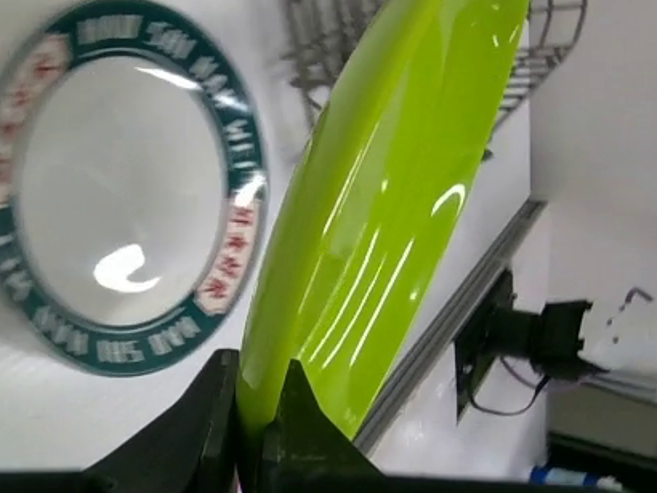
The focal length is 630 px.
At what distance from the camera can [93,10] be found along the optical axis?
27.0 centimetres

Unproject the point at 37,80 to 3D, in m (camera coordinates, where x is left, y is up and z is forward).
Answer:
(0.119, 0.068, 0.254)

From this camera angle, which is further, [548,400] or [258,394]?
[548,400]

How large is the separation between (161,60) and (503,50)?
0.587ft

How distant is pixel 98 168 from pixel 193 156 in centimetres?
6.2

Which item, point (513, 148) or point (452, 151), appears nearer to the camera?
point (452, 151)

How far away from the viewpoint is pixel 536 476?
1.16 metres

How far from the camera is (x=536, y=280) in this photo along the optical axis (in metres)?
1.00

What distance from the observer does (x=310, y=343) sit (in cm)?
18.8

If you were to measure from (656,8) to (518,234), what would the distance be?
0.32 m

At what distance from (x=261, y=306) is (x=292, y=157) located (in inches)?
13.33

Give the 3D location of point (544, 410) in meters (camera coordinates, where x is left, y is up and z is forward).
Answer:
(-0.404, -0.310, 1.194)

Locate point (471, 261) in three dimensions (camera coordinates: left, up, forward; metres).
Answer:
(-0.171, -0.020, 0.775)

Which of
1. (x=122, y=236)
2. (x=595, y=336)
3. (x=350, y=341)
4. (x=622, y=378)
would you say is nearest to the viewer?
(x=350, y=341)

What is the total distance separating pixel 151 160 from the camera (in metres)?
0.32

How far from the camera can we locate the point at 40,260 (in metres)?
0.27

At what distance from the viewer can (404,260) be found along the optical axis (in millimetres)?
219

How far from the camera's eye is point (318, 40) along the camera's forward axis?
1.453 feet

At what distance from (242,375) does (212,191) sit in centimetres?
25.9

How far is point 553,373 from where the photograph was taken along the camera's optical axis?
73.8cm

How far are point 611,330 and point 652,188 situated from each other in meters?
0.33

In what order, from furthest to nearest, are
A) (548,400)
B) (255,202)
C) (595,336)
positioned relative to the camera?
(548,400)
(595,336)
(255,202)

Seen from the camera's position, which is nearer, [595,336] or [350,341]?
[350,341]
